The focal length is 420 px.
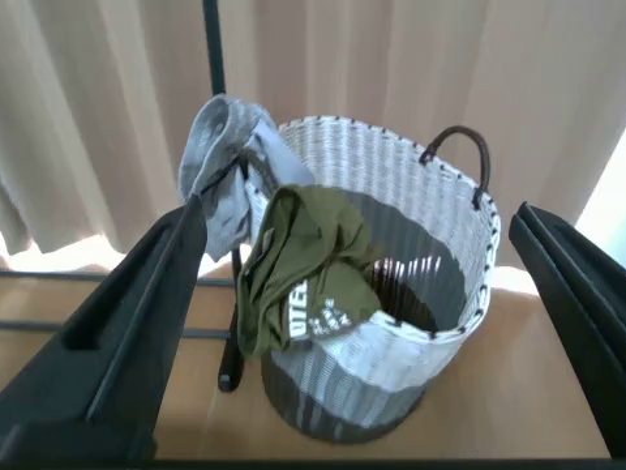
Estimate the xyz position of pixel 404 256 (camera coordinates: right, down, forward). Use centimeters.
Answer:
(17.5, 4.1, 79.4)

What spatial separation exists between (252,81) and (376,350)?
1.985ft

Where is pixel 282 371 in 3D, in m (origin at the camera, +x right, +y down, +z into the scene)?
(-0.046, 0.208, 0.645)

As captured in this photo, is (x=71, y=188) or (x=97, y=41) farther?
(x=71, y=188)

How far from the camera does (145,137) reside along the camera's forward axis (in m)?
0.92

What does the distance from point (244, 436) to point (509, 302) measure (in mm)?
669

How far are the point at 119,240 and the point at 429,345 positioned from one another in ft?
2.86

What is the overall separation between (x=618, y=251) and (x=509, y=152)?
31.1 cm

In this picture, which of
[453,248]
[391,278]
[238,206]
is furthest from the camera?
[391,278]

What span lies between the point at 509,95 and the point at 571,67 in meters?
0.12

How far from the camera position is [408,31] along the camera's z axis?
799 mm

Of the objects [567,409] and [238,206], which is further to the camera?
[567,409]

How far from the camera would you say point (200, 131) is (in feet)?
1.67

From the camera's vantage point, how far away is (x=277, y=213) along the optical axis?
17.33 inches

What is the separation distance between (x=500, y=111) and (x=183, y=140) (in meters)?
0.68

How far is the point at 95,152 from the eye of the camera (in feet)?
3.00

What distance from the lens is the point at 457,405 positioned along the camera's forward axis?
0.78 meters

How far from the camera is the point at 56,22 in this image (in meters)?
0.75

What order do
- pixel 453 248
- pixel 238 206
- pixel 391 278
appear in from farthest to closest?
pixel 391 278 > pixel 453 248 > pixel 238 206

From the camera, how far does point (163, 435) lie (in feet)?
2.39

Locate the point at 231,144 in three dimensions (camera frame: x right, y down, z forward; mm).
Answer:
(-94, -106, 498)

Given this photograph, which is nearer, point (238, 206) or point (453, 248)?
point (238, 206)

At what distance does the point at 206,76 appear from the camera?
0.82 meters
